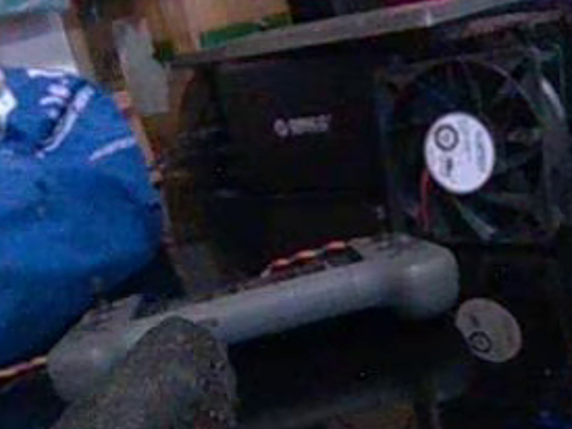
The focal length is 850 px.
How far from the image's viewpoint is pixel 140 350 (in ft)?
0.307

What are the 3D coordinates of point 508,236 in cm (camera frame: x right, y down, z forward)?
(13.9, 1.3, 51.7)

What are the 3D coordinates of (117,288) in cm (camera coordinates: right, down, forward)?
(-11.6, 5.2, 59.9)

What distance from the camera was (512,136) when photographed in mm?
500

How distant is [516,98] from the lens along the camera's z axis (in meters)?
0.494

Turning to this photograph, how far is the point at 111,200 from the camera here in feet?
1.946

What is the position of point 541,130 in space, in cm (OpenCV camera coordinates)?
(15.0, -4.9, 48.7)

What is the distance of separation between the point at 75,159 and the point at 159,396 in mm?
548

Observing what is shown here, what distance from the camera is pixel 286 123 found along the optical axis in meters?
0.787

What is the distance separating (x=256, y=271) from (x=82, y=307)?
0.117m

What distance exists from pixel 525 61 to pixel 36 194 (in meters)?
0.306

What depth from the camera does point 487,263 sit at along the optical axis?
495 mm

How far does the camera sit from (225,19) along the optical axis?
39.43 inches

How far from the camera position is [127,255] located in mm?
601

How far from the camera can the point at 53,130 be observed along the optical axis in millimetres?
630

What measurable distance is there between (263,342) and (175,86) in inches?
23.72
